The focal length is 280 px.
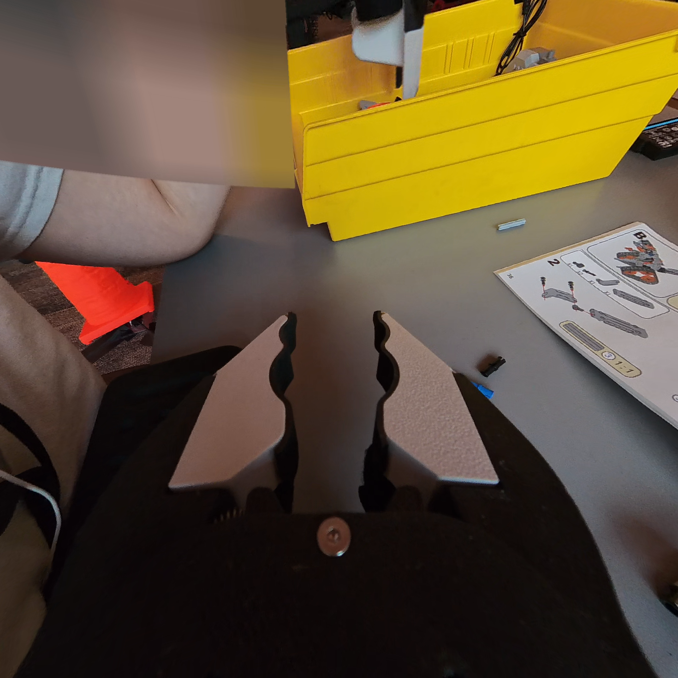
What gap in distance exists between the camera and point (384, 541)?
49mm

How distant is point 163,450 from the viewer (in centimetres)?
7.0

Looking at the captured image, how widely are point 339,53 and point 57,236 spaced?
331 mm

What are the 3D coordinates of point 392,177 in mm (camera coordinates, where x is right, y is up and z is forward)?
(42, 128, 226)

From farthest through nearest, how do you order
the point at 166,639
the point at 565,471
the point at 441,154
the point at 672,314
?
the point at 441,154, the point at 672,314, the point at 565,471, the point at 166,639

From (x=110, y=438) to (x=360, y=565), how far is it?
0.19m

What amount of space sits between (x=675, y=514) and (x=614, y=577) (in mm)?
42

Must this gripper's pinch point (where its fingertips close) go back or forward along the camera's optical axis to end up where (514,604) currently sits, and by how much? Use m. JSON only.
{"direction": "back", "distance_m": 0.111}

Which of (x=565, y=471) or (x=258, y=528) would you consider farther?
(x=565, y=471)

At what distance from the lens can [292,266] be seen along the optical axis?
264 millimetres

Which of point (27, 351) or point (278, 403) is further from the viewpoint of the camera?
point (27, 351)

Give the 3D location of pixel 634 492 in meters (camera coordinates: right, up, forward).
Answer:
(0.140, -0.073, 0.135)

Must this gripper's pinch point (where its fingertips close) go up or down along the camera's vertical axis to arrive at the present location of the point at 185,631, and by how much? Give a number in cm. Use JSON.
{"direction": "down", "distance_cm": 5.5}

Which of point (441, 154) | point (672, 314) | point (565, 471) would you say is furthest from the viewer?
point (441, 154)

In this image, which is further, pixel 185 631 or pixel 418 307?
pixel 418 307

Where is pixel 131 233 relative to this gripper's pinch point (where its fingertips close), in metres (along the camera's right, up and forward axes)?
(-0.177, 0.077, 0.091)

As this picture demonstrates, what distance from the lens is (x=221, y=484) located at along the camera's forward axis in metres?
0.06

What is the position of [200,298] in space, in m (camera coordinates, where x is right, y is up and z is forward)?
(-0.126, 0.037, 0.259)

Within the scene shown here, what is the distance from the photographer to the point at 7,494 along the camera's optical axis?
123 mm

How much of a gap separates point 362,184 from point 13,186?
0.24 metres

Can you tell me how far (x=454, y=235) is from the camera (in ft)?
0.84

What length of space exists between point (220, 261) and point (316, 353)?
15.5 centimetres

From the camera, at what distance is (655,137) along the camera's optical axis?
0.884 feet

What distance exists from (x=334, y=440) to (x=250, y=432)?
0.342ft

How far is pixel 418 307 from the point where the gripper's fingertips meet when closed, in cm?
8.9

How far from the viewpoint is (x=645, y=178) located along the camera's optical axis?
25.7 cm

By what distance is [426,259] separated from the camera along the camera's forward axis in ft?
0.80
